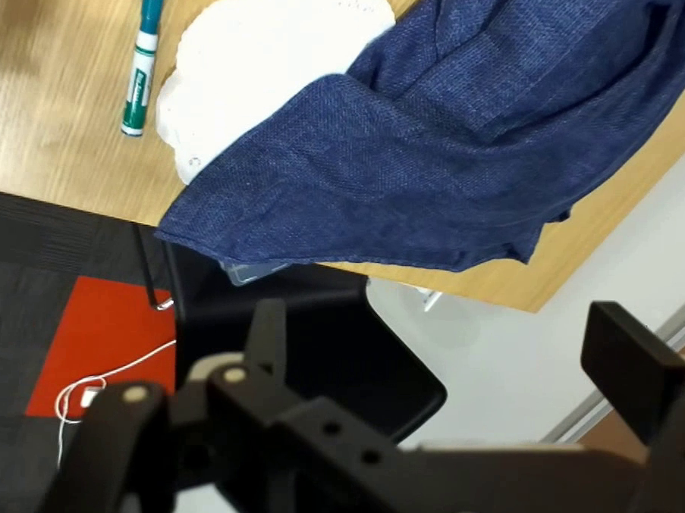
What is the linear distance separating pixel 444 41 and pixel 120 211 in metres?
0.381

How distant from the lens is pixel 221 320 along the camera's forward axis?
4.268 ft

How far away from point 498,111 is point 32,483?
2367mm

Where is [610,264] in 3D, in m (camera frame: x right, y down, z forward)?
(0.479, 0.015, 1.011)

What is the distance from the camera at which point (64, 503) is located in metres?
0.080

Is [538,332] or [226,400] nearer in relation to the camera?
[226,400]

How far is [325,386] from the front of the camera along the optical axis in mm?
1227

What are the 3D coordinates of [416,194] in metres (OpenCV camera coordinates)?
(0.088, -0.075, 0.674)

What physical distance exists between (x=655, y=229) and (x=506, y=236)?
0.333m

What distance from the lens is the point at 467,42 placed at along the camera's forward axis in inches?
22.94

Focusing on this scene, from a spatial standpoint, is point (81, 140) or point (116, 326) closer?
point (81, 140)

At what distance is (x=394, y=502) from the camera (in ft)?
0.240

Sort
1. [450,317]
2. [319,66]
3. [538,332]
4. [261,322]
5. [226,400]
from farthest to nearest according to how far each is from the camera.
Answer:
[450,317] → [538,332] → [319,66] → [261,322] → [226,400]

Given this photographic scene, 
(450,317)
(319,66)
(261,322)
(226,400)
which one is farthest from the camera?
(450,317)

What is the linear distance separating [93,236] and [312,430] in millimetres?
1629

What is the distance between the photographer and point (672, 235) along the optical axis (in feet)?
3.060

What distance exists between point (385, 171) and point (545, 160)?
191mm

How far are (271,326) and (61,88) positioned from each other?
0.443 meters

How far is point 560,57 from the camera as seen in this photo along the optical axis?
57.5cm

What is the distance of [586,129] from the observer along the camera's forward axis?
64.6 cm

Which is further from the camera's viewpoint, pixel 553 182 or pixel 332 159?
pixel 553 182

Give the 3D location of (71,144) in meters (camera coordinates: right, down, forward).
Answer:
(-0.253, -0.105, 0.515)

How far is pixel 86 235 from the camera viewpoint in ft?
5.071
